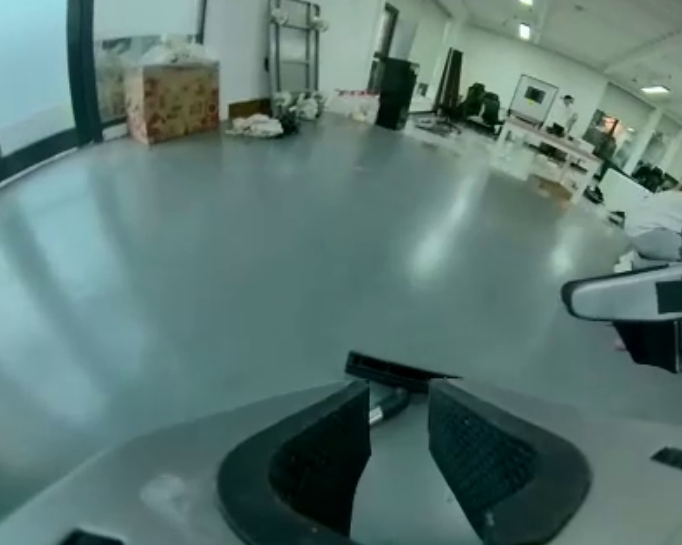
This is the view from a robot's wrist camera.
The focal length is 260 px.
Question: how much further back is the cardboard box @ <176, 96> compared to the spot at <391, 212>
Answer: 31.7 centimeters

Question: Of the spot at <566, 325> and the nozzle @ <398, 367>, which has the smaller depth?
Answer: the nozzle @ <398, 367>

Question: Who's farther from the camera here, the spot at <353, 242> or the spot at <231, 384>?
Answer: the spot at <353, 242>

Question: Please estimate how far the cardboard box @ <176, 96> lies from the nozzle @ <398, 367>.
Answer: 203.3 centimeters

